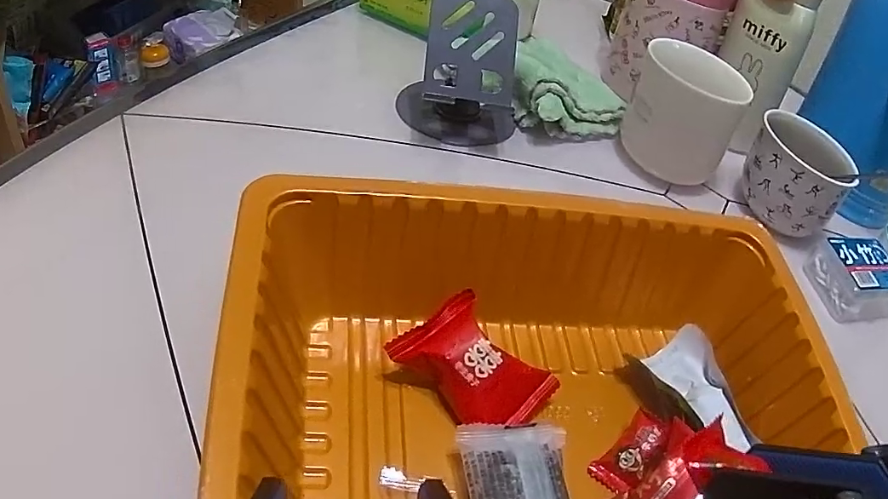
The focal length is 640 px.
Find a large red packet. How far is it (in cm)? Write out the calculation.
Position in the image: (474, 361)
Endpoints: (426, 321), (527, 424)
Size in pixels = sqrt((527 - 426)^2 + (424 - 321)^2) = 144 px
Actual size: about 6.3 cm
Distance from the camera = focal length * actual size / size in pixels = 640 * 6.3 / 144 = 28.0 cm
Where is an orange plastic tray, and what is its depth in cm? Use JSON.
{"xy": [253, 344], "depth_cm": 22.1}
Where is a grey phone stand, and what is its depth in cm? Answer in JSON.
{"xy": [461, 71], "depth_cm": 38.2}
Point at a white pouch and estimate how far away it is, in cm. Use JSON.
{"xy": [691, 374], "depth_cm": 28.5}
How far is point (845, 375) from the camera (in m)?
0.319
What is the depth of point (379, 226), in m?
0.283
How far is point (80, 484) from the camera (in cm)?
25.0
